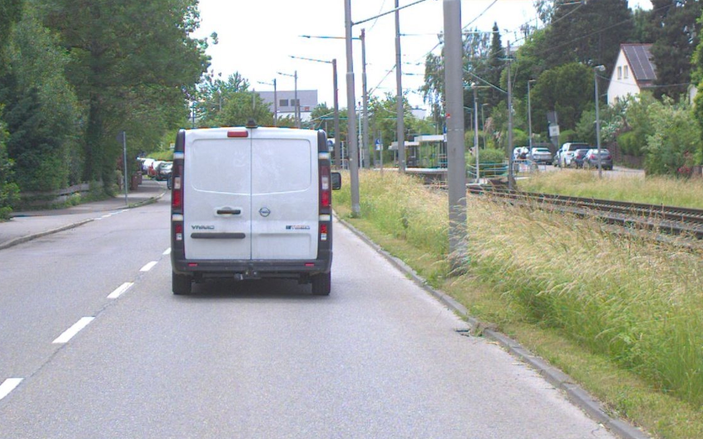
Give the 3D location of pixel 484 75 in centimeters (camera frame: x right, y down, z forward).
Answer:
(161, -175, 2595)

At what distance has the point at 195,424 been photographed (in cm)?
1272

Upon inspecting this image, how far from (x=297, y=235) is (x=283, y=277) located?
486 mm

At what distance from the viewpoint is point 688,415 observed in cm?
1257

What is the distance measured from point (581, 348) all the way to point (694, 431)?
17.9ft

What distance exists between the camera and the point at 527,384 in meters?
15.1

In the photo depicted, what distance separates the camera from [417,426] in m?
12.5

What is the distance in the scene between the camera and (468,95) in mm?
25884

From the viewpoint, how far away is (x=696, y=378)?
534 inches

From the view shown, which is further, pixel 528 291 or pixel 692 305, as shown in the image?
pixel 528 291

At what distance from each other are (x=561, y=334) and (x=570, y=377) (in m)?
3.38

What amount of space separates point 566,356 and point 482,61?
10.1 metres

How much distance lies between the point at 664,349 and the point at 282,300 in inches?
402

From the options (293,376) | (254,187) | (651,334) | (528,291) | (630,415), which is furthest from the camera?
(254,187)

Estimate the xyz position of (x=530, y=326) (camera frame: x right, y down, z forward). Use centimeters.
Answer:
(160, 95, 1919)

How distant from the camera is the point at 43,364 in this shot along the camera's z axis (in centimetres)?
1645

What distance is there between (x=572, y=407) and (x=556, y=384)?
4.09 ft

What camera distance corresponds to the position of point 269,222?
23.3m

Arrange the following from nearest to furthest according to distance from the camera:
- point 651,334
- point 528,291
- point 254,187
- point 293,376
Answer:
point 651,334 → point 293,376 → point 528,291 → point 254,187

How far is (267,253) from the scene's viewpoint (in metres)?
23.3

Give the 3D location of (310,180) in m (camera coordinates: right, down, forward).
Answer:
(-0.45, -0.43, 23.33)

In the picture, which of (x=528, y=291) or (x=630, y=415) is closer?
(x=630, y=415)

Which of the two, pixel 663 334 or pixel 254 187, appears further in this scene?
pixel 254 187
